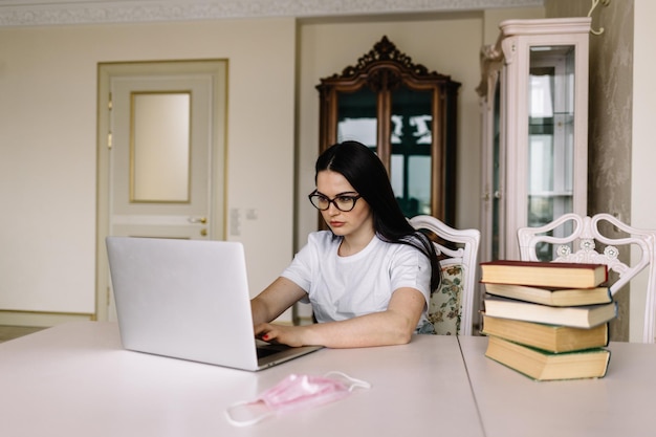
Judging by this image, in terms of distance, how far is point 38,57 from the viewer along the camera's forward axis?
4.61m

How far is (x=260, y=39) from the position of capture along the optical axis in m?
4.34

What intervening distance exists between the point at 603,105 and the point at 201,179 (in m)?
2.88

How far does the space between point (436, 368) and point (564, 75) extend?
79.8 inches

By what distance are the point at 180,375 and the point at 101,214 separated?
3886 millimetres

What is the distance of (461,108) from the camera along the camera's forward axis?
169 inches

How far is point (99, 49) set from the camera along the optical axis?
14.9 ft

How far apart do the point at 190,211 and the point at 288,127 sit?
1000mm

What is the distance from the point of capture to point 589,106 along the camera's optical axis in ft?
9.33

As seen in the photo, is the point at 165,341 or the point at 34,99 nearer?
the point at 165,341

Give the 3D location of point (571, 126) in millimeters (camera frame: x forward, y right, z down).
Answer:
(2619, 1103, -417)

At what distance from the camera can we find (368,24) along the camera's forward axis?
14.4 feet

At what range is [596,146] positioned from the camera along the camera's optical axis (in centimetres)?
274

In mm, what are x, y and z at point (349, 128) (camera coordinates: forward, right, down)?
(4039, 150, -629)

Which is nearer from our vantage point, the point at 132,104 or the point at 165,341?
the point at 165,341

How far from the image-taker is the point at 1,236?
470cm

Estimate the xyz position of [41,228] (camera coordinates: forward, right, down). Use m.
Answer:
(4.64, -2.30, 0.08)

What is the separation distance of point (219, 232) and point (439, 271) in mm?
3009

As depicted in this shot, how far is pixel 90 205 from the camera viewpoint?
15.0ft

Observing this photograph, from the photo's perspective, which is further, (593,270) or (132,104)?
(132,104)

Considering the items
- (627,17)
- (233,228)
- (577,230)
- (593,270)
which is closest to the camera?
(593,270)

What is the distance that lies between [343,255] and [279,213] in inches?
106

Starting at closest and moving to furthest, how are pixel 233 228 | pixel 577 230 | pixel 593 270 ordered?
1. pixel 593 270
2. pixel 577 230
3. pixel 233 228
